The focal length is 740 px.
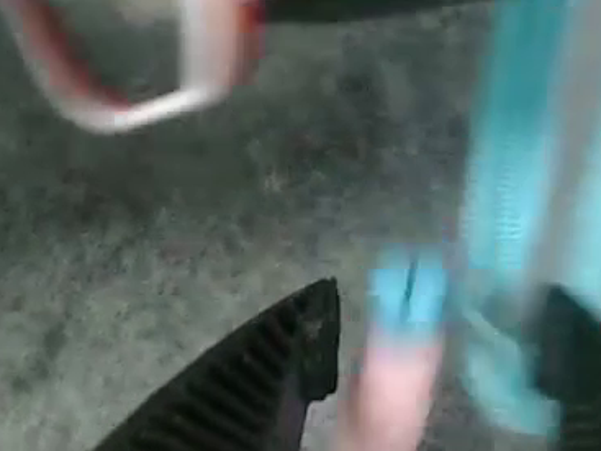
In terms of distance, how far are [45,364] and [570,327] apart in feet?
0.462

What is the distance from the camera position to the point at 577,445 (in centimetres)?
9.1

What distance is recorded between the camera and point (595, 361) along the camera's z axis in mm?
108

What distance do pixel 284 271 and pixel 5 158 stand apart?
76mm

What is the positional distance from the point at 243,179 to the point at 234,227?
0.013 metres

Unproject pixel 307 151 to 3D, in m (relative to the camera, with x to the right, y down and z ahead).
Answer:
(0.002, -0.020, 0.204)

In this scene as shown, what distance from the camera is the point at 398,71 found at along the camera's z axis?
0.204 metres

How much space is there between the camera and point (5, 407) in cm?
20.4

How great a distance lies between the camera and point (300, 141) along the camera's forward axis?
0.204 metres

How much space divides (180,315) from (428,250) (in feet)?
0.227

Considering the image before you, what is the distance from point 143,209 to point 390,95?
0.073 meters

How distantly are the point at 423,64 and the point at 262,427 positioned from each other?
13.3 cm

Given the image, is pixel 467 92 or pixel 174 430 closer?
pixel 174 430

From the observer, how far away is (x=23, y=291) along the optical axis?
20.3cm

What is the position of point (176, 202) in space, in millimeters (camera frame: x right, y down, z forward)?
(-33, -6, 203)

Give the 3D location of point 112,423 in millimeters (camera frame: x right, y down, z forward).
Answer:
(-48, 51, 205)

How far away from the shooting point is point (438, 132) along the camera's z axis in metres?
0.206

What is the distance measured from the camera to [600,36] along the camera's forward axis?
0.629 ft

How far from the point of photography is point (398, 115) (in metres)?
0.205

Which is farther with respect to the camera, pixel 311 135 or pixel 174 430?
pixel 311 135
